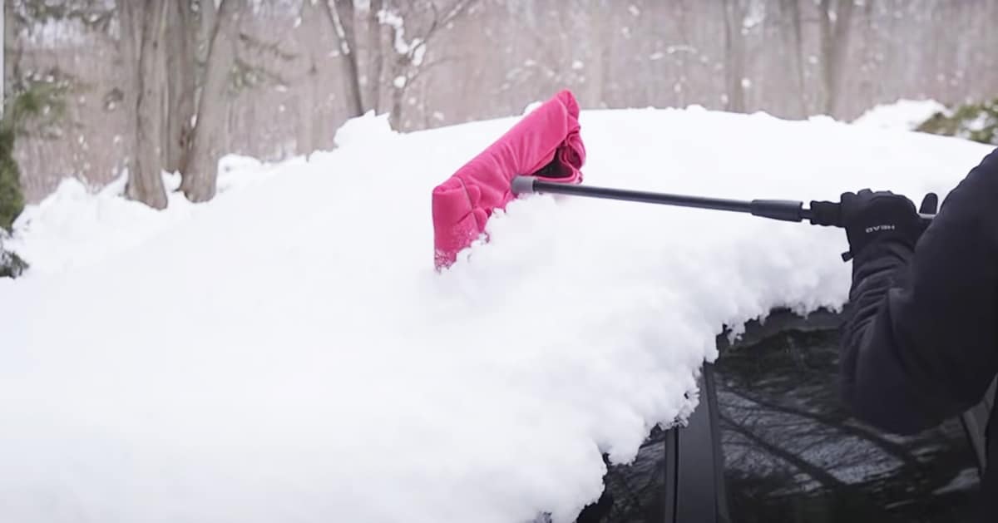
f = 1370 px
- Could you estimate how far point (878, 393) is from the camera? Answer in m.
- 2.18 m
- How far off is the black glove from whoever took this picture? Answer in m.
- 2.27 m
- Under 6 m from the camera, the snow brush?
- yep
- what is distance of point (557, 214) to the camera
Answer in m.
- 2.48 m
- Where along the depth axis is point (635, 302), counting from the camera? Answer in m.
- 2.34 m
